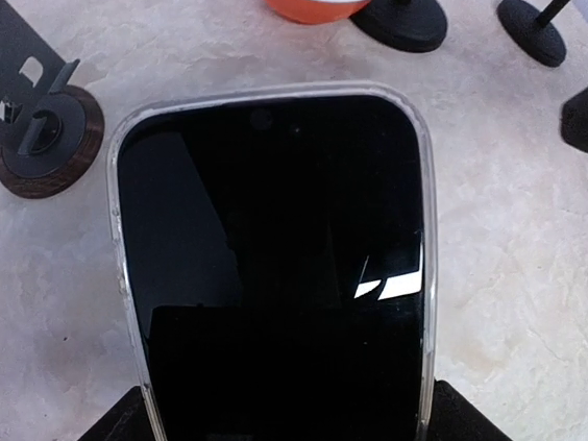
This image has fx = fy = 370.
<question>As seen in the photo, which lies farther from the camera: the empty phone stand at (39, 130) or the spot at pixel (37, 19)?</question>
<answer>The spot at pixel (37, 19).</answer>
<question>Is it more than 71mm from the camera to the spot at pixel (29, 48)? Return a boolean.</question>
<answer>True</answer>
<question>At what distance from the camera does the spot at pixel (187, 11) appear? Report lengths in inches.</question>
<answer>11.0in.</answer>
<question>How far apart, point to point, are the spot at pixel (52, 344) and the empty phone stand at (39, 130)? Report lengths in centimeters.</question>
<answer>13.2cm.</answer>
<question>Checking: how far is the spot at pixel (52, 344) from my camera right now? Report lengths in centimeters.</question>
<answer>18.8cm.</answer>
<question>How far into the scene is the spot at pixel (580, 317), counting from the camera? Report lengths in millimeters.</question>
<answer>261mm.</answer>
